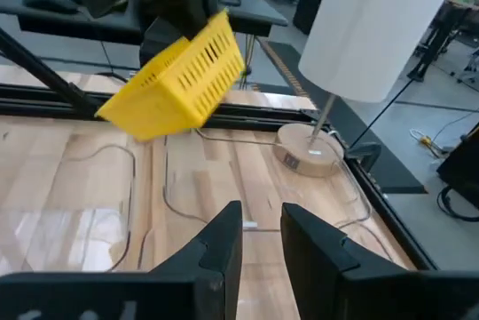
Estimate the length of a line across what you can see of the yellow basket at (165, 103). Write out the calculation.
Actual size: about 14.9 cm
Edges: (132, 134), (235, 37)
Size in the image = sqrt((235 - 132)^2 + (134 - 37)^2) = 141 px
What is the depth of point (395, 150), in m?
2.37
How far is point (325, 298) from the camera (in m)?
0.07
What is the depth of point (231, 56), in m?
0.27
